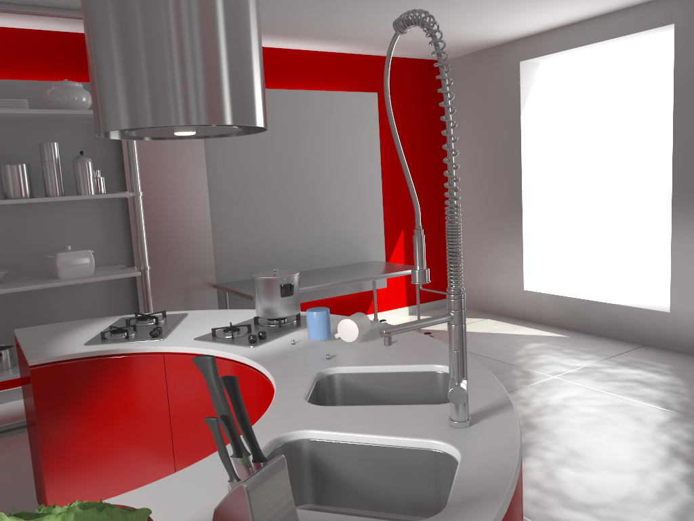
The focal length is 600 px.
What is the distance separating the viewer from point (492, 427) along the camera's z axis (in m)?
1.33

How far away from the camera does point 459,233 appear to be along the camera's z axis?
1.28 metres

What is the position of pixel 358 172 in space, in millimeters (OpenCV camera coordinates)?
(107, -793, 5429)

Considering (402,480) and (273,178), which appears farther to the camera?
(273,178)

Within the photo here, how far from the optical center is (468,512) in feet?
3.28

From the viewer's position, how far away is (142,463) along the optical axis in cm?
224

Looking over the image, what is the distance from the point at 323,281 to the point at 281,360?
2.63 metres

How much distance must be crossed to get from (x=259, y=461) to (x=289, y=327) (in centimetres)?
147

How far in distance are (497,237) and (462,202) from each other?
58cm

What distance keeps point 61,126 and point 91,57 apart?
2.25 metres

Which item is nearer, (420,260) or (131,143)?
(420,260)

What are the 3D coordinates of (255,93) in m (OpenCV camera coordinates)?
(-0.34, -0.61, 2.20)

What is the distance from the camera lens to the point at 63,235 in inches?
163

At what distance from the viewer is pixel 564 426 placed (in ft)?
11.1

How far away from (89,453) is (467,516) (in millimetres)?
1693

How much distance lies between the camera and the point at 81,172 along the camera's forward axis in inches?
146

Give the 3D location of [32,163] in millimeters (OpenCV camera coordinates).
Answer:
(-2094, -644, 4006)

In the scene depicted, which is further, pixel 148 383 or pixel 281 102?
pixel 281 102

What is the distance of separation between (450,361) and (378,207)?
431 cm

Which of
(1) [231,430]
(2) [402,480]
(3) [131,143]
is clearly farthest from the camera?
(3) [131,143]

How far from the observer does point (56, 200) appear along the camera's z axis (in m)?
3.58

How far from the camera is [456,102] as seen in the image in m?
6.18

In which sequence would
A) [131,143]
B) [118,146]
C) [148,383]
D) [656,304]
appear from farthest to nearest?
[656,304] → [118,146] → [131,143] → [148,383]
